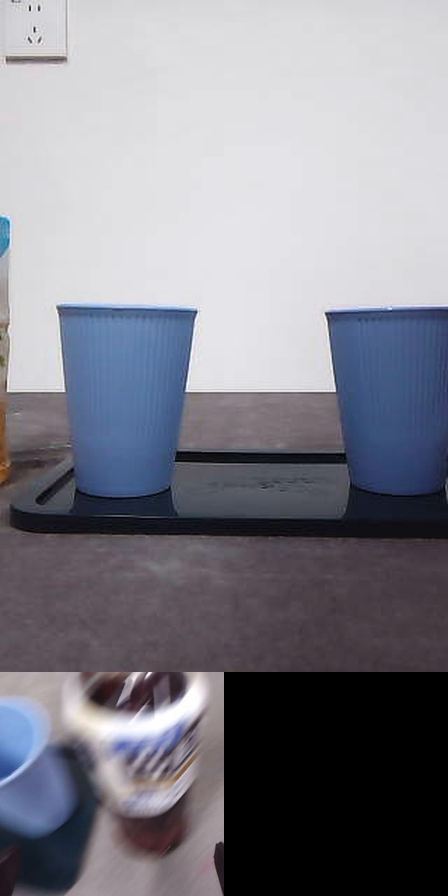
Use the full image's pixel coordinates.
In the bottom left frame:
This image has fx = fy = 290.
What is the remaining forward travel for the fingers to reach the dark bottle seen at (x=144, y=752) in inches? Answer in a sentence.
Depth-wise, along the approach, the dark bottle seen at (x=144, y=752) lies in front of the fingers by 0.5 inches.
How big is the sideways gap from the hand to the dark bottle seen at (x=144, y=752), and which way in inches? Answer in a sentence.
Centering the tool tip on the dark bottle seen at (x=144, y=752) calls for a sideways translation of 0.4 inches to the right.
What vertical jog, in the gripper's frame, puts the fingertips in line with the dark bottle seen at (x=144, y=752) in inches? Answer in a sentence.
For the arm to point straight at the dark bottle seen at (x=144, y=752), its up/down shift in the gripper's own frame is 1.6 inches up.
